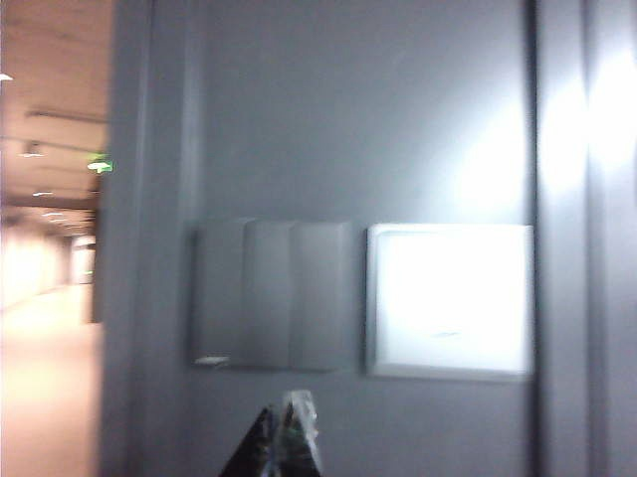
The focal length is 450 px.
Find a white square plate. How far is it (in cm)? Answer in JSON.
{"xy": [450, 301], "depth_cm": 31.0}
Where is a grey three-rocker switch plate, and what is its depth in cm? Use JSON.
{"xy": [271, 294], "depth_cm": 31.2}
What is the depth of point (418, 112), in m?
0.320
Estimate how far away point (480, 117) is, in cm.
31.9
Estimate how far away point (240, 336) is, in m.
0.312
